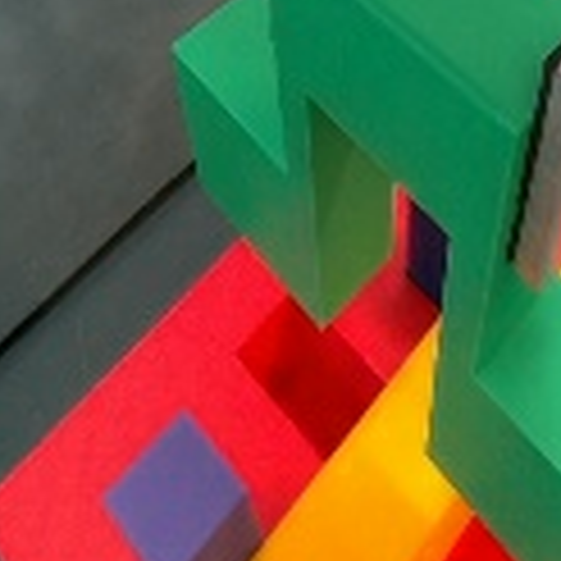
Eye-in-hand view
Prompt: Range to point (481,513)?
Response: Close to 18.0 centimeters.

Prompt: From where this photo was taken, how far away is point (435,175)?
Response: The camera is 13.0 centimeters from point (435,175).

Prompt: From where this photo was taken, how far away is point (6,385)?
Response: Somewhere near 37.3 centimeters.

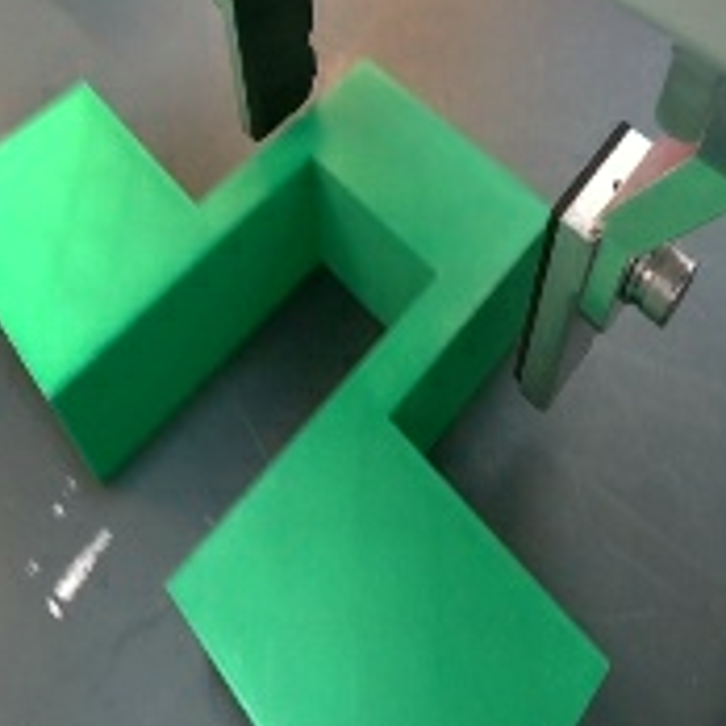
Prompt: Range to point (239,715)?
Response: Close to 13.1 centimeters.

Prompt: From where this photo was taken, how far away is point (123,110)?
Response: The camera is 21.2 centimeters from point (123,110).

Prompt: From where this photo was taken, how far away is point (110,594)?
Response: Somewhere near 14.3 centimeters.

